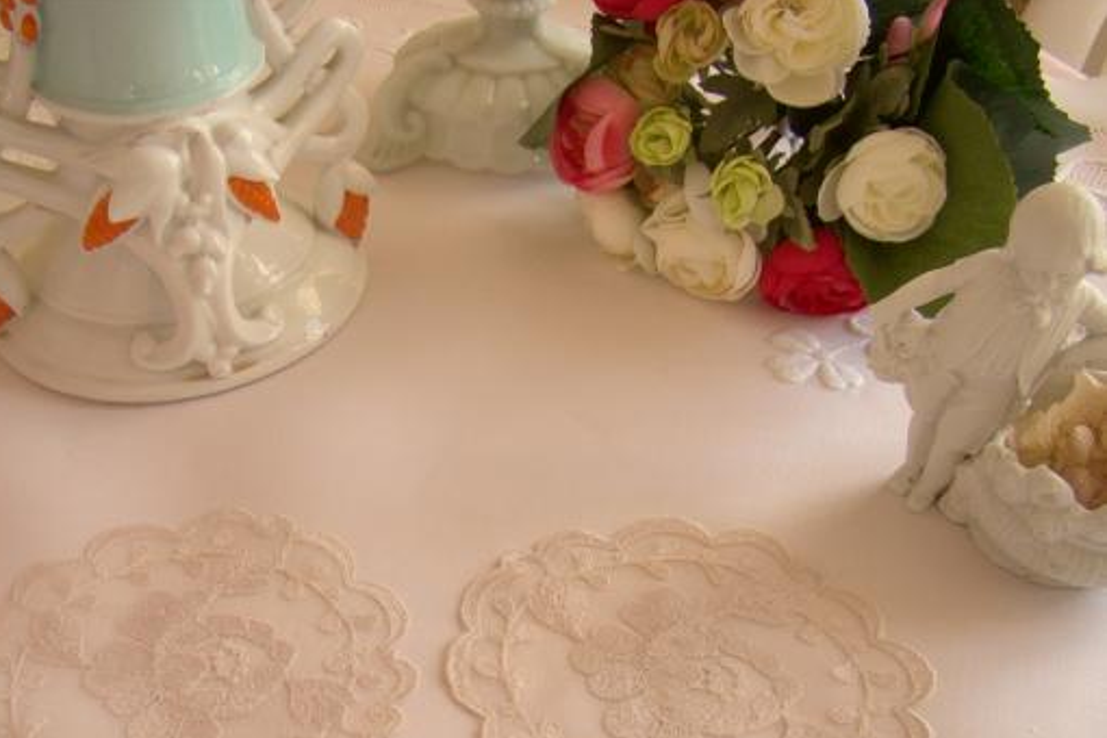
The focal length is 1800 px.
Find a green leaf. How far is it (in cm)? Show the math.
Location: (962, 205)
Edge pixels: (875, 300), (988, 118)
Size in the image = √((988 - 875)² + (300 - 118)²) = 214 px
Actual size ≈ 7.6 cm
Depth = focal length · actual size / size in the image = 1800 · 7.6 / 214 = 63.9 cm
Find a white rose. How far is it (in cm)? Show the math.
Location: (886, 185)
Edge pixels: (819, 213), (945, 163)
Size in the image = √((945 - 819)² + (213 - 163)²) = 136 px
Actual size ≈ 4.8 cm
Depth = focal length · actual size / size in the image = 1800 · 4.8 / 136 = 63.5 cm
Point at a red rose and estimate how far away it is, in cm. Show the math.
Location: (595, 135)
Edge pixels: (589, 189), (600, 74)
Size in the image = √((600 - 589)² + (189 - 74)²) = 116 px
Actual size ≈ 4.5 cm
Depth = focal length · actual size / size in the image = 1800 · 4.5 / 116 = 69.8 cm
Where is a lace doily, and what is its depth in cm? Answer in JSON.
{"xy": [686, 700], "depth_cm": 58.9}
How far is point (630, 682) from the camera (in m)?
0.594
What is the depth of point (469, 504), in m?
0.648
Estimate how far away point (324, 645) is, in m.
0.607
